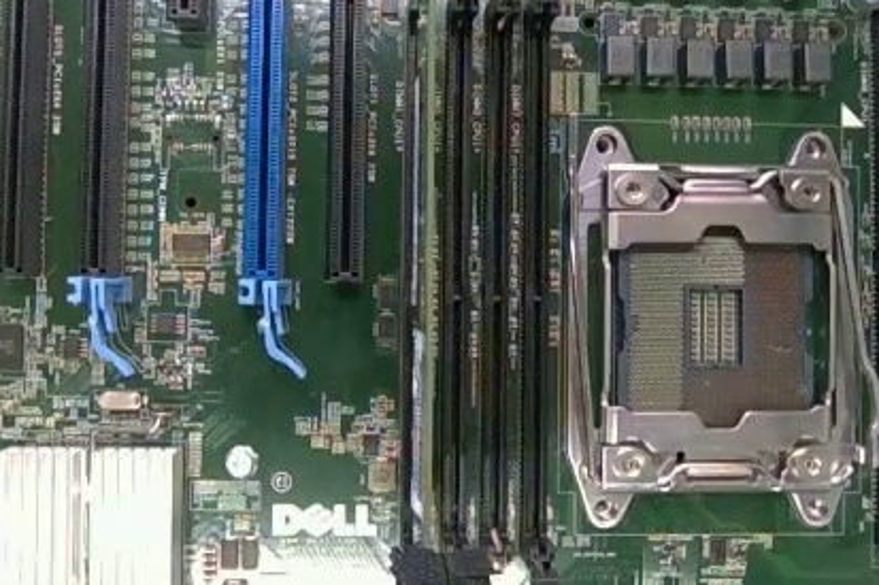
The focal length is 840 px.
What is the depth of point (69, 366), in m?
0.21
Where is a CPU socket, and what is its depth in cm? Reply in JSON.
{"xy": [718, 371], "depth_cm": 21.5}
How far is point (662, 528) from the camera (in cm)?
21.6
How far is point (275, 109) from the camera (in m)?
0.21
